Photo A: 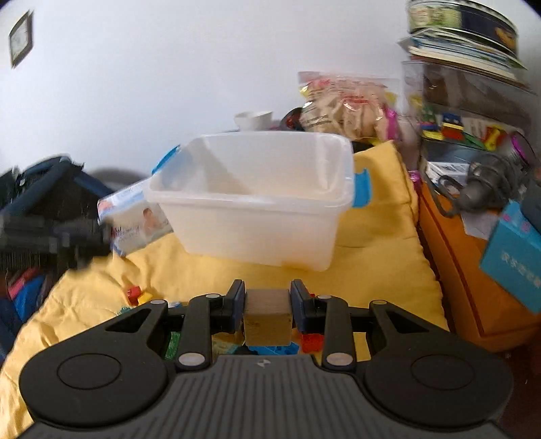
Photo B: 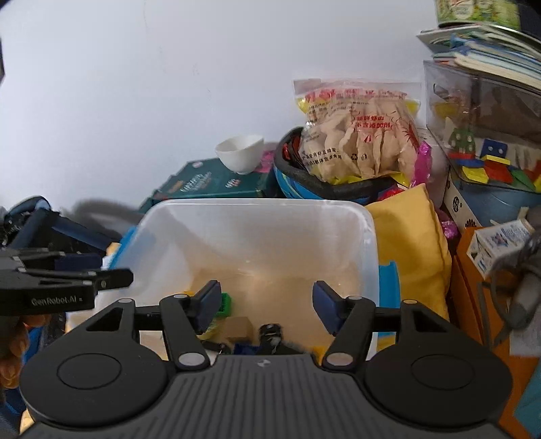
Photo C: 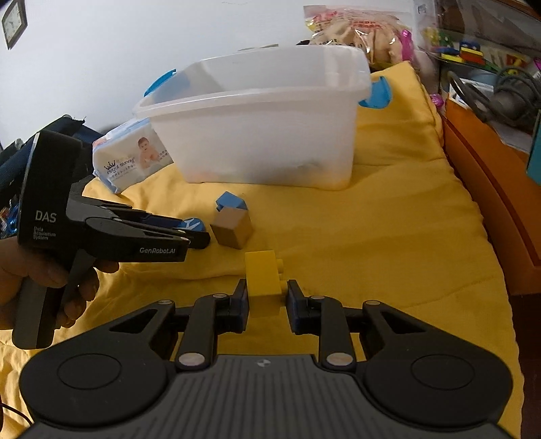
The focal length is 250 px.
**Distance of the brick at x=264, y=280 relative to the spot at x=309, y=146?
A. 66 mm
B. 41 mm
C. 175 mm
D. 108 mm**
C

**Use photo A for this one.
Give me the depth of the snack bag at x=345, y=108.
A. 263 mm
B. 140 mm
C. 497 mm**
C

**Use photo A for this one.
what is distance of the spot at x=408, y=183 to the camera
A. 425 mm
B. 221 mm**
A

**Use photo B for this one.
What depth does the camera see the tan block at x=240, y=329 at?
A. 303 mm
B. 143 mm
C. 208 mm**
A

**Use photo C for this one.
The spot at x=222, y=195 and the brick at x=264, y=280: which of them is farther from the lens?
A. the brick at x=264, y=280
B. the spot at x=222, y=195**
B

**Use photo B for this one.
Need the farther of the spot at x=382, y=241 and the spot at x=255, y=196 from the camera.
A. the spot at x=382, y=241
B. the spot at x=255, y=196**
B

